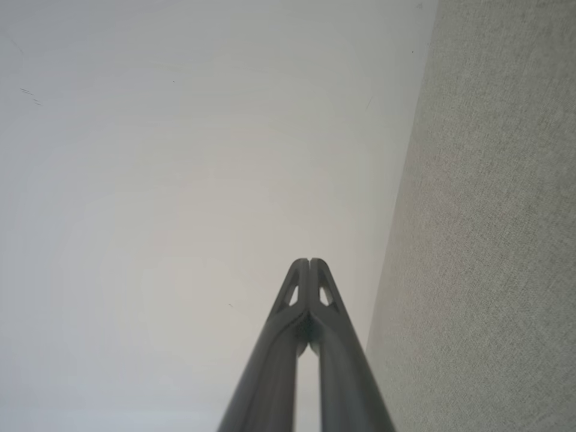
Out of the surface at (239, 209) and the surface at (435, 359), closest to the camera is the surface at (435, 359).
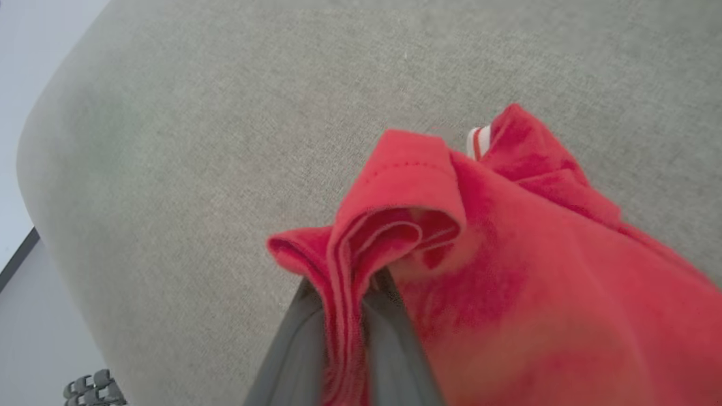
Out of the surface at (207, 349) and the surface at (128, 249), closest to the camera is the surface at (207, 349).
